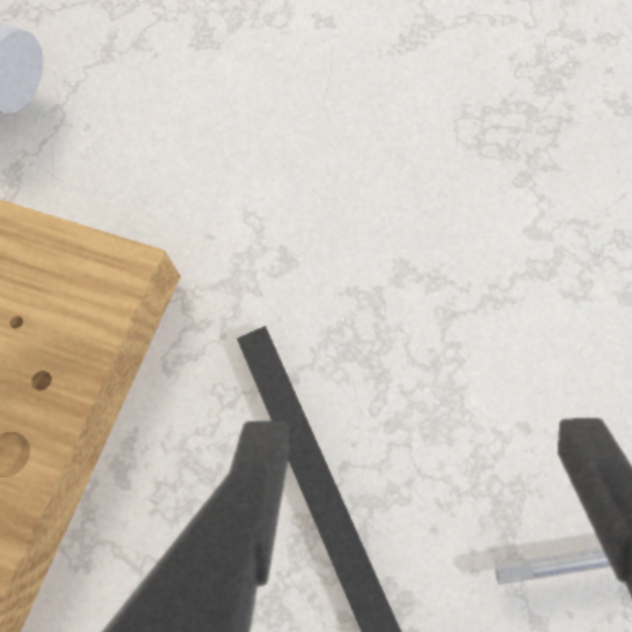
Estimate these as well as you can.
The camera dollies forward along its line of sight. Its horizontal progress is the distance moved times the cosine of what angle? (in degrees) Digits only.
71

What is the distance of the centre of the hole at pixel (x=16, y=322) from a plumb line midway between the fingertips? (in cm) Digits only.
13

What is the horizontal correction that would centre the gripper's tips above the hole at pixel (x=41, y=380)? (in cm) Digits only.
11

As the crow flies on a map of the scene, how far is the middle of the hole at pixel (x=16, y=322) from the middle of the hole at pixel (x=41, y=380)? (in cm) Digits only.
2

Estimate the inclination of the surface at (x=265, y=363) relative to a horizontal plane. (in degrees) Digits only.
0

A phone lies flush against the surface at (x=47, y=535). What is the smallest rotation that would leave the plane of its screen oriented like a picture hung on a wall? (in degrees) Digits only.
0

